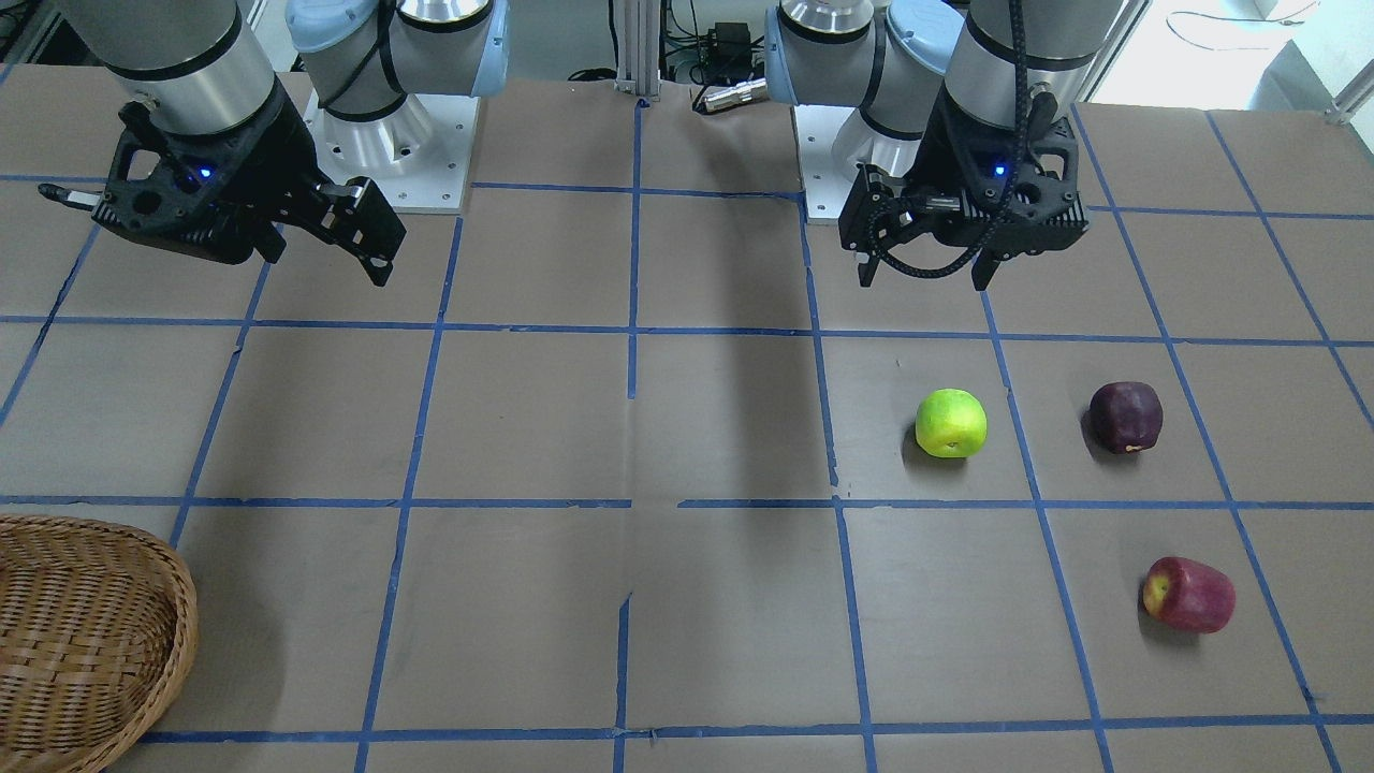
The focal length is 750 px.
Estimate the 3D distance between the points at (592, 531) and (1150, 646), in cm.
61.3
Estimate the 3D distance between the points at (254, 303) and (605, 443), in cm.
49.8
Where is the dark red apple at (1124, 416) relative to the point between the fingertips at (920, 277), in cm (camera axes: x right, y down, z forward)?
32.1, 12.0, 27.1
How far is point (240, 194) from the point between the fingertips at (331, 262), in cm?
13.0
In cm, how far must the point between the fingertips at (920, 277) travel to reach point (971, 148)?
16.0
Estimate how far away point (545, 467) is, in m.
0.87
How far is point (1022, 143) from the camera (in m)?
0.45
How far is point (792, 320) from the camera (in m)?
0.99
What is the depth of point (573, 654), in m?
0.77
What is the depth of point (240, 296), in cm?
96.9
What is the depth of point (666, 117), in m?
1.16
